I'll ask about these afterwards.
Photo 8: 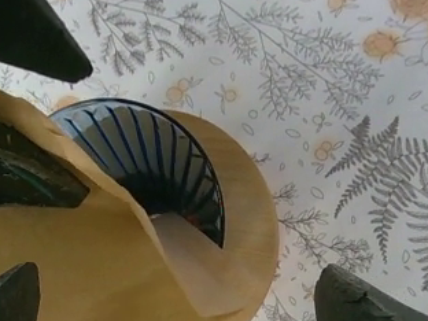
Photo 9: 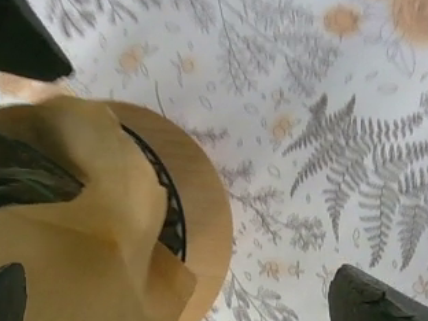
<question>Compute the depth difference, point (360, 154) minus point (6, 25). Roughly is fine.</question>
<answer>176 millimetres</answer>
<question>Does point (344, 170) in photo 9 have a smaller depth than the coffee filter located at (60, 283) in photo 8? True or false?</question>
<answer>false</answer>
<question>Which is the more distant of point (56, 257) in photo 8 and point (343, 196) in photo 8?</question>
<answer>point (343, 196) in photo 8</answer>
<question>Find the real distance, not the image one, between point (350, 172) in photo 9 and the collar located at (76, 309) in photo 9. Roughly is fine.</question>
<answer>234 millimetres</answer>
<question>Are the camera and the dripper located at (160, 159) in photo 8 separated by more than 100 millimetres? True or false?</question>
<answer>true</answer>
